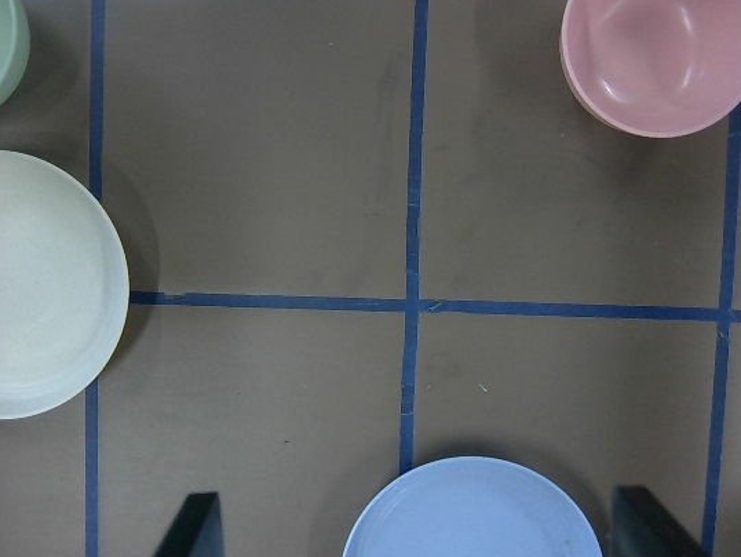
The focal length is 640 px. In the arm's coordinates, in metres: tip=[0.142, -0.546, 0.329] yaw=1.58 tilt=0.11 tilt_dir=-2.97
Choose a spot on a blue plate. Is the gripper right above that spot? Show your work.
Blue plate: pixel (471, 531)
Where the gripper would land: (391, 348)
Error right in the image ≈ 0.060 m
Error up in the image ≈ -0.146 m
Image right, in the arm's axes = (cos(yaw), sin(yaw)) = (cos(1.58), sin(1.58)) = (-0.009, 1.000)
Image up, in the arm's axes = (-sin(yaw), cos(yaw)) = (-1.000, -0.009)
Move = error right * image right + error up * image up = 0.060 * (-0.009, 1.000) + (-0.146) * (-1.000, -0.009) = (0.145, 0.061) m
New position = tip + move = (0.142, -0.546) + (0.145, 0.061) = (0.287, -0.485) m
Distance to move = sqrt(0.145^2 + 0.061^2) = 0.157 m
Lined up (within 0.02 m)? 0.157 >= 0.02, so no
